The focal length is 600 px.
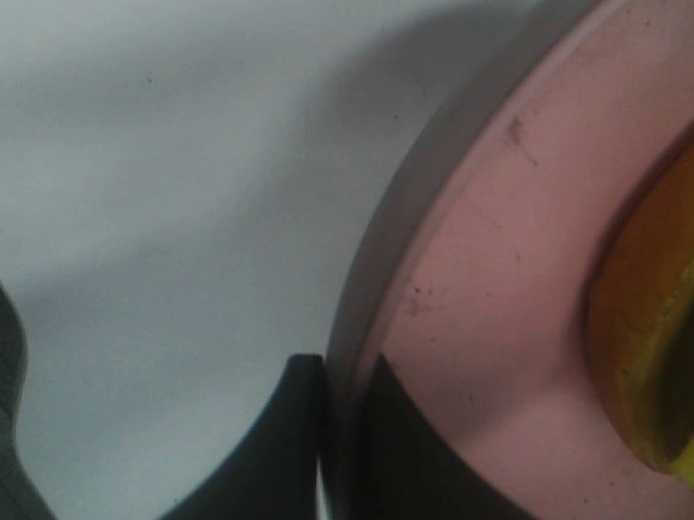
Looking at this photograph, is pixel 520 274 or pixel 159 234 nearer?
pixel 520 274

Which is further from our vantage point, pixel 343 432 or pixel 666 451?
pixel 666 451

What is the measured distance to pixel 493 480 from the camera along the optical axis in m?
0.141

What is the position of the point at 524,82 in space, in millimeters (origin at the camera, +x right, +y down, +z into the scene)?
(24, -24, 83)

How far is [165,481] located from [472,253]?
0.636 ft

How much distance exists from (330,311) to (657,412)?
0.144 m

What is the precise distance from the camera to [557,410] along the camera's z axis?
142 millimetres

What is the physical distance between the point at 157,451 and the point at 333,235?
113 millimetres

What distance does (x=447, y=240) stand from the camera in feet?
0.375

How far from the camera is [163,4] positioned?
18.2cm

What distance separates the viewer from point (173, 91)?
0.633ft

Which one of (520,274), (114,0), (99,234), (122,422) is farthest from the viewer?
(122,422)

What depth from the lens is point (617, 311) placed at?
0.439 ft

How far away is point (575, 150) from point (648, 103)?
17mm

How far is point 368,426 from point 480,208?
4.7 centimetres

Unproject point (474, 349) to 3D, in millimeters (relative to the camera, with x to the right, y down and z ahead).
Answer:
(27, 19, 127)

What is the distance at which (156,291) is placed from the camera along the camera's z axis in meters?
0.218

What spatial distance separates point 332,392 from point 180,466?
0.587ft

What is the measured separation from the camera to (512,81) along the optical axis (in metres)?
0.084

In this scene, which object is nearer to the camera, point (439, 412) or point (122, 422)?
point (439, 412)

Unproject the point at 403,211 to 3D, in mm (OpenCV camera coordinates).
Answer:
(9, -7, 92)

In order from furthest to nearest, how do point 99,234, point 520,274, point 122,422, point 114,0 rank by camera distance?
point 122,422 → point 99,234 → point 114,0 → point 520,274

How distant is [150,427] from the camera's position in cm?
24.1
